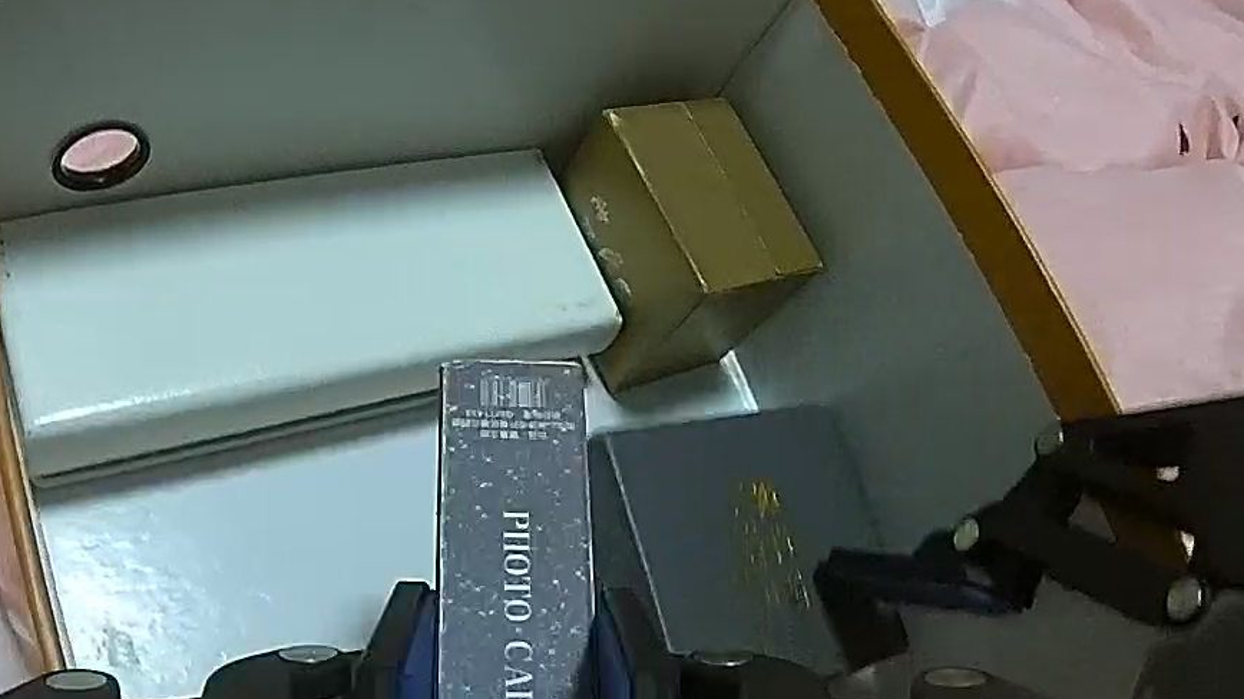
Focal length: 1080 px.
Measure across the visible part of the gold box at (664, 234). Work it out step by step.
Actual size: about 5.4 cm
Edges: (596, 255), (784, 198)
Size in the image = sqrt((784 - 596)^2 + (255 - 198)^2) = 196 px
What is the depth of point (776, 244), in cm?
27.7
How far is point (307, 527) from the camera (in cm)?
25.4
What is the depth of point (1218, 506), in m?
0.165
